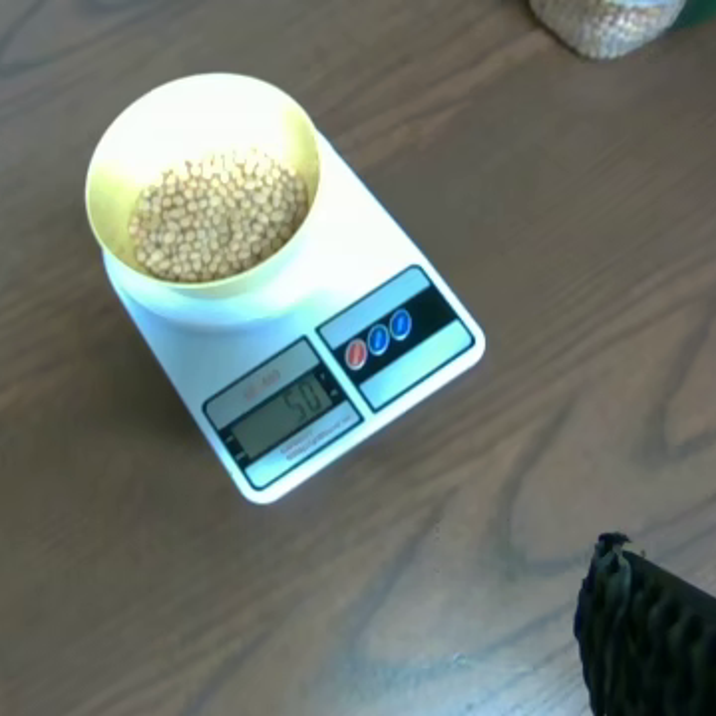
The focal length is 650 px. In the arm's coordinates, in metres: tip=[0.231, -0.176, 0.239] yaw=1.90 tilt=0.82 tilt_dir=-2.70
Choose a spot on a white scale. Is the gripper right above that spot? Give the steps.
White scale: at (293, 380)
Spot straight below the gripper: (338, 597)
Offset right in the picture: about -0.021 m
Offset up in the picture: about 0.106 m
Picture right, in the arm's axes = (cos(yaw), sin(yaw)) = (cos(1.90), sin(1.90)) = (-0.323, 0.946)
Picture up, in the arm's axes = (-sin(yaw), cos(yaw)) = (-0.946, -0.323)
Move = offset right * picture right + offset up * picture up = -0.021 * (-0.323, 0.946) + 0.106 * (-0.946, -0.323) = (-0.093, -0.054) m
Goal = tip + move = (0.231, -0.176) + (-0.093, -0.054) = (0.138, -0.230) m
Distance to move = sqrt((-0.093)^2 + (-0.054)^2) = 0.108 m
Lined up (within 0.02 m)? 0.108 >= 0.02, so no
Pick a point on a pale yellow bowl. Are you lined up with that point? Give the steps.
Pale yellow bowl: at (213, 112)
Spot straight below the gripper: (338, 597)
Offset right in the picture: about -0.058 m
Offset up in the picture: about 0.241 m
Picture right, in the arm's axes = (cos(yaw), sin(yaw)) = (cos(1.90), sin(1.90)) = (-0.323, 0.946)
Picture up, in the arm's axes = (-sin(yaw), cos(yaw)) = (-0.946, -0.323)
Move = offset right * picture right + offset up * picture up = -0.058 * (-0.323, 0.946) + 0.241 * (-0.946, -0.323) = (-0.209, -0.133) m
Goal = tip + move = (0.231, -0.176) + (-0.209, -0.133) = (0.022, -0.309) m
Distance to move = sqrt((-0.209)^2 + (-0.133)^2) = 0.248 m
Lined up (within 0.02 m)? 0.248 >= 0.02, so no
